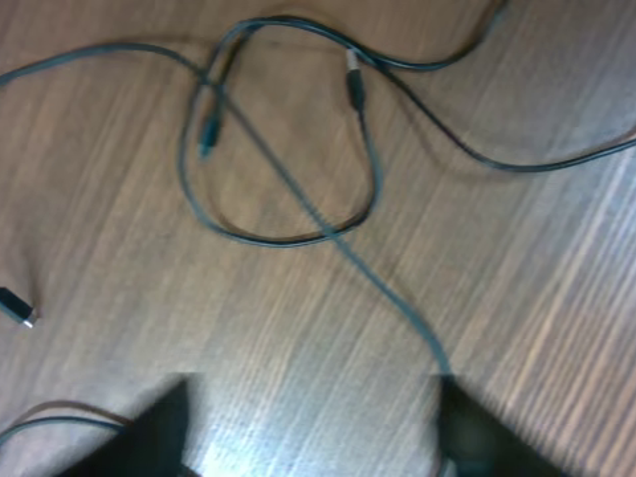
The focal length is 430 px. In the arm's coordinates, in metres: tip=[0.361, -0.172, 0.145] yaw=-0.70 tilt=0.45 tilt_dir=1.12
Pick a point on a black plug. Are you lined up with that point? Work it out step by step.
Black plug: pixel (4, 298)
Spot straight below the gripper: (353, 300)
Gap right in the picture ~ -0.213 m
Gap up in the picture ~ -0.003 m
Picture right, in the arm's axes = (cos(yaw), sin(yaw)) = (cos(-0.70), sin(-0.70)) = (0.765, -0.644)
Picture up, in the arm's axes = (-sin(yaw), cos(yaw)) = (0.644, 0.765)
Move = gap right * picture right + gap up * picture up = -0.213 * (0.765, -0.644) + (-0.003) * (0.644, 0.765) = (-0.165, 0.135) m
New position = tip + move = (0.361, -0.172) + (-0.165, 0.135) = (0.196, -0.037) m
Length of the move = sqrt((-0.165)**2 + 0.135**2) = 0.213 m
Lined up (within 0.02 m)? 0.213 >= 0.02, so no
